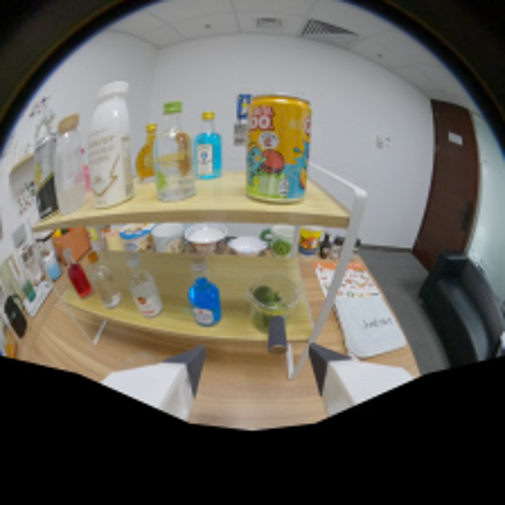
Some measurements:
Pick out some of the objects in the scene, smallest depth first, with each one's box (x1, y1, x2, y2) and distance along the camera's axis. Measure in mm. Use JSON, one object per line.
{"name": "yellow beverage can", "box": [246, 95, 311, 203], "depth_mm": 124}
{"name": "clear glass bottle", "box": [153, 101, 196, 201], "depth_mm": 155}
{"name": "two-tier wooden rack", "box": [32, 165, 367, 379], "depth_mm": 171}
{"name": "clear glass bottle", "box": [194, 110, 221, 180], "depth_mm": 220}
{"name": "clear glass bottle", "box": [187, 257, 221, 327], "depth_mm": 226}
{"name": "clear glass bottle", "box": [88, 250, 122, 309], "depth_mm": 227}
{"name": "clear glass bottle", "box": [126, 252, 162, 318], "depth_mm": 230}
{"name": "yellow liquor bottle", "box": [135, 124, 158, 183], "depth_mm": 243}
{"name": "white bowl", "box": [185, 223, 228, 252], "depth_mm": 646}
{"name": "white bowl", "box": [228, 237, 268, 257], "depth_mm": 666}

